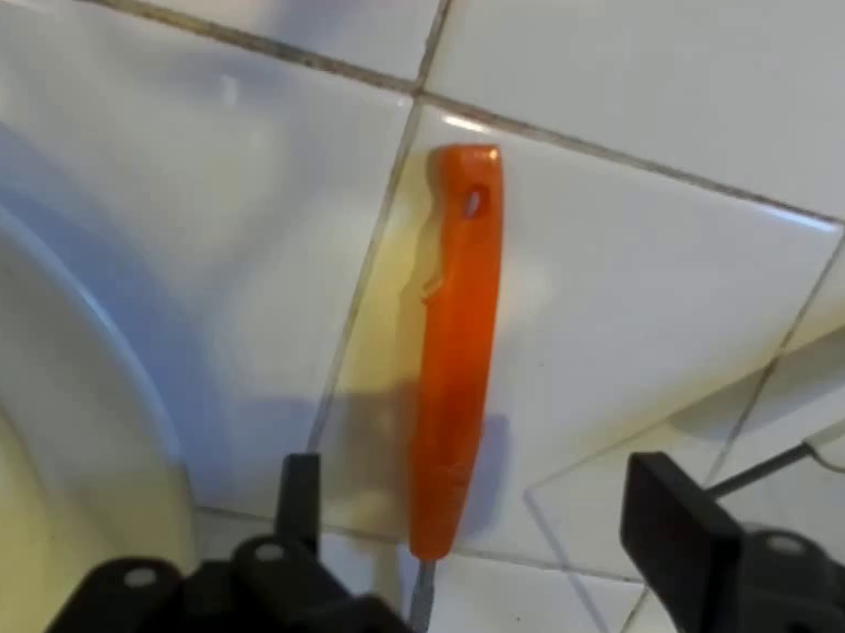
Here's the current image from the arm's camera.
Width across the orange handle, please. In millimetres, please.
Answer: Roughly 15 millimeters.
